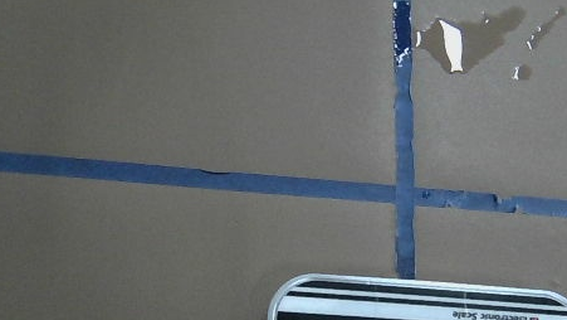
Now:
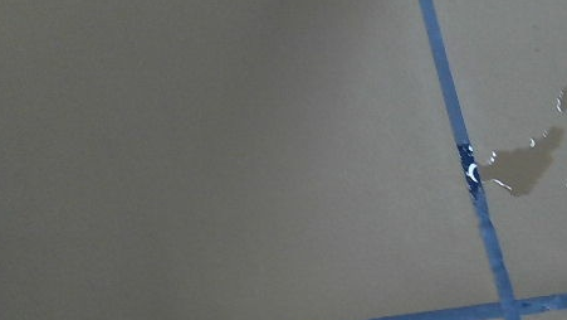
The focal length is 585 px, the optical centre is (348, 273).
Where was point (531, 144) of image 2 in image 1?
[483, 19]
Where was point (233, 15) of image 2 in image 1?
out of view
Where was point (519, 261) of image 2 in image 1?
[431, 145]
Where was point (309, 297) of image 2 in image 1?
[169, 132]
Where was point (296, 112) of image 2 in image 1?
out of view
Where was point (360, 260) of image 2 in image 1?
[241, 103]
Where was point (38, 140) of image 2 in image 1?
out of view
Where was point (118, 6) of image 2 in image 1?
out of view
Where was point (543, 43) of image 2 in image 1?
out of view
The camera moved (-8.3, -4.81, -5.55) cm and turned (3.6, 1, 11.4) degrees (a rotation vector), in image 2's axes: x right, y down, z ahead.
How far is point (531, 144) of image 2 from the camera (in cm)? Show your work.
In image 1: (483, 19)
Lens distortion: small
Without the rotation = (483, 19) rotated by (-3.6, -1, -11.4) degrees = (421, 42)
Disparity in x = 421 - 531 = -110 px
Pixels from centre = 421 - 348 = 73 px
Depth = (focal length * move right - pixels from centre * move ahead) / disparity = (585 * (-8.3) - 73 * (-5.55)) / (-110) = (-4855.5 - (-405.15)) / (-110) = -4450.35 / (-110) = 40.5 cm
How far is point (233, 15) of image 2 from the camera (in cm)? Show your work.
In image 1: out of view, so can't triangulate
Estimated depth ≈ 41.6 cm
